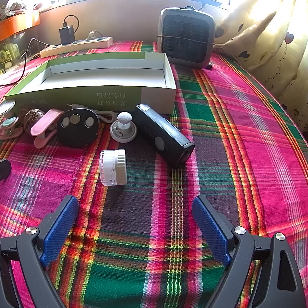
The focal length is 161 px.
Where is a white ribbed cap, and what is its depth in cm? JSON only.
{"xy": [113, 167], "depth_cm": 11.2}
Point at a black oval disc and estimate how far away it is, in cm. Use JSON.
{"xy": [77, 130], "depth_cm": 15.1}
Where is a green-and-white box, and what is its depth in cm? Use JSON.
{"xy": [93, 94], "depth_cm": 17.0}
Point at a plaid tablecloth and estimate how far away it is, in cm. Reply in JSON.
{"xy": [226, 135], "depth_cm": 16.6}
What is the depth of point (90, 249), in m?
0.096
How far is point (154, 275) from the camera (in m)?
0.084
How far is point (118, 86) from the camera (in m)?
0.160
